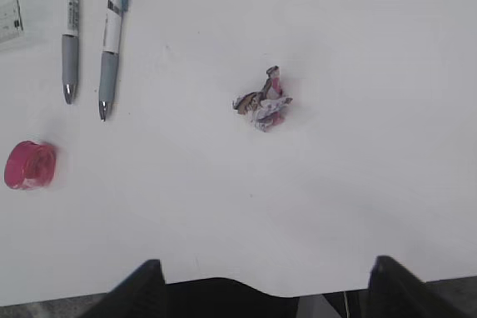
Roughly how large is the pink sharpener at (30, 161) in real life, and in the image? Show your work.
True span: about 3.9 cm
Edges: (28, 189), (33, 141)
Apparent span = sqrt((33 - 28)^2 + (189 - 141)^2) = 48 px
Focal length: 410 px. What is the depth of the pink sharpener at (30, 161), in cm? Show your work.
Depth = focal length * true span / apparent span = 410 * 3.9 / 48 = 33.3 cm
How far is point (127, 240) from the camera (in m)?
0.36
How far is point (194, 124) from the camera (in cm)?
33.5
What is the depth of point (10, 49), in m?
0.36
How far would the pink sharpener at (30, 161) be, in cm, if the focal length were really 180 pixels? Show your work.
Depth = focal length * true span / apparent span = 180 * 3.9 / 48 = 14.6 cm
